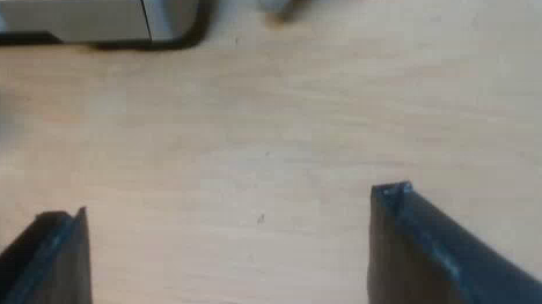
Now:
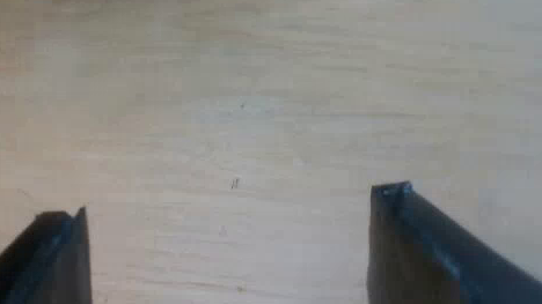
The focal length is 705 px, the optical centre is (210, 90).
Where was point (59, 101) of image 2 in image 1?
[107, 147]
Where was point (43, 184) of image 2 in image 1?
[94, 217]
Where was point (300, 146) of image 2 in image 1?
[316, 188]
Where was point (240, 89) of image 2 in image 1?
[264, 140]
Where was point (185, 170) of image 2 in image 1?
[218, 207]
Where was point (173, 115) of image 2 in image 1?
[206, 160]
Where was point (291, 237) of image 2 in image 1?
[309, 264]
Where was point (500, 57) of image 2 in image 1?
[484, 118]
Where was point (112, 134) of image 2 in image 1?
[154, 176]
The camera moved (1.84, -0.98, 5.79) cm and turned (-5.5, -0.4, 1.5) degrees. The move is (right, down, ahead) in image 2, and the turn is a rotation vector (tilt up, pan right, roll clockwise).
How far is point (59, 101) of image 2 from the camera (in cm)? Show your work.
In image 1: (107, 147)
Lens distortion: small
Corrected for the turn = (107, 147) rotated by (5.5, 0.4, -1.5) degrees = (113, 82)
Parallax in x = 113 − 59 = 54 px
Pixels from centre = 113 − 210 = -97 px
Depth = (focal length × move right − pixels from centre × move ahead) / parallax = (705 × 1.84 − (-97) × 5.79) / 54 = (1297.2 − (-561.63)) / 54 = 1858.83 / 54 = 34.4 cm
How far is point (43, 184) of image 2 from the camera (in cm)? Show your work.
In image 1: (94, 217)
Lens distortion: small
Corrected for the turn = (94, 217) rotated by (5.5, 0.4, -1.5) degrees = (103, 151)
Parallax in x = 103 − 43 = 60 px
Pixels from centre = 103 − 210 = -107 px
Depth = (focal length × move right − pixels from centre × move ahead) / parallax = (705 × 1.84 − (-107) × 5.79) / 60 = (1297.2 − (-619.53)) / 60 = 1916.73 / 60 = 31.9 cm
